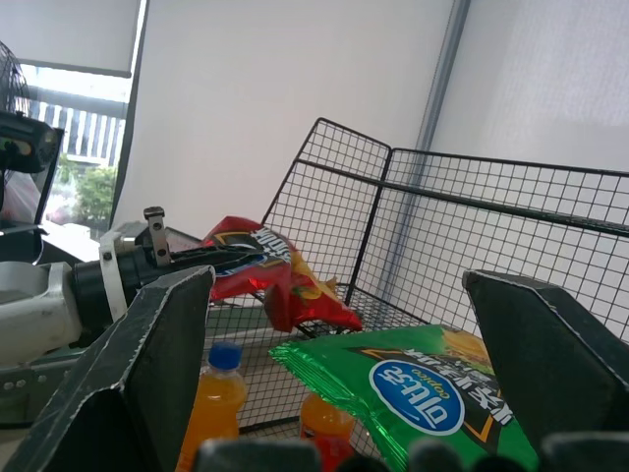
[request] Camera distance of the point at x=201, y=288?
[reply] 9.0 cm
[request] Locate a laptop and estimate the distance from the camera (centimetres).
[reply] I don't see the laptop anywhere in the frame.
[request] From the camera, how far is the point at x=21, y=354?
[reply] 23.8 cm
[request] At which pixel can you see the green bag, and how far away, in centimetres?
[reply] x=413, y=388, 20.8 cm
